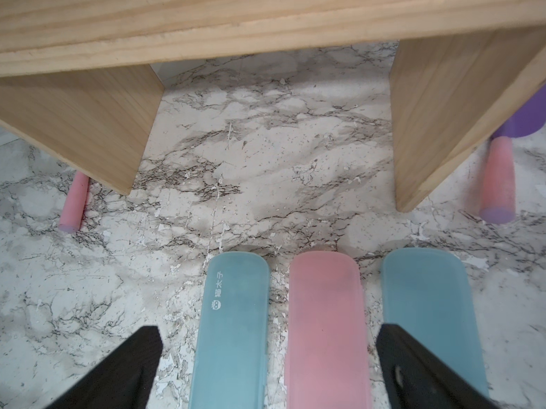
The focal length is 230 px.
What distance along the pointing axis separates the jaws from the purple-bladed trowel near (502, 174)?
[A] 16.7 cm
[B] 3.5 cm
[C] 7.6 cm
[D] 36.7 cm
[A] 16.7 cm
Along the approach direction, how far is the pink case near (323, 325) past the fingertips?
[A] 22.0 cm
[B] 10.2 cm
[B] 10.2 cm
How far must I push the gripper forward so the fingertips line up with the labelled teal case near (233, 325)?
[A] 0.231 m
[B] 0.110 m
[B] 0.110 m
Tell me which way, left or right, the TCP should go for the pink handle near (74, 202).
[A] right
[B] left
[B] left
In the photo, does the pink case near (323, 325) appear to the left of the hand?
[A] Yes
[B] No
[B] No
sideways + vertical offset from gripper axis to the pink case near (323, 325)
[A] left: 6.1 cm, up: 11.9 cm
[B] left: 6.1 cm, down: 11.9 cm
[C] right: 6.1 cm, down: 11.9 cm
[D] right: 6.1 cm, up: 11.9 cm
[C] right: 6.1 cm, down: 11.9 cm
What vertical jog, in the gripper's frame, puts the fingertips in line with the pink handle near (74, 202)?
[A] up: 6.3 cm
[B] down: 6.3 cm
[B] down: 6.3 cm
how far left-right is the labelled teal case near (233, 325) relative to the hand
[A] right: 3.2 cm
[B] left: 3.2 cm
[B] left: 3.2 cm
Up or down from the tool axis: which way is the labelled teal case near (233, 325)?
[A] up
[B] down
[B] down
